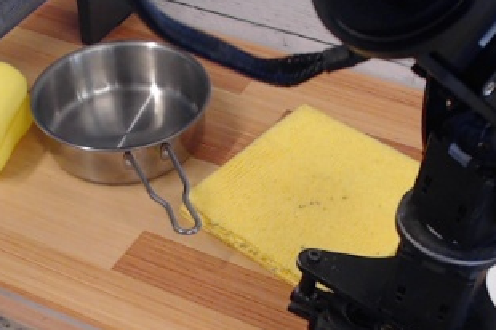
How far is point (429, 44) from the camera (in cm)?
21.4
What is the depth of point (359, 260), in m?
0.374
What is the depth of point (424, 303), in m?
0.342
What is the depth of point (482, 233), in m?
0.313
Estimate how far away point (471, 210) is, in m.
0.304
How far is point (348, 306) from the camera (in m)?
0.371
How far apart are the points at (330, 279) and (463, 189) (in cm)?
7.7
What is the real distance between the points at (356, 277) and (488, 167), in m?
0.086
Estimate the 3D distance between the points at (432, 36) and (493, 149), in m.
0.100
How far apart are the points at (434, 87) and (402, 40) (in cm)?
9.4
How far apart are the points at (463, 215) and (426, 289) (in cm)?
3.9
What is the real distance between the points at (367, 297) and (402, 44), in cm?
16.1
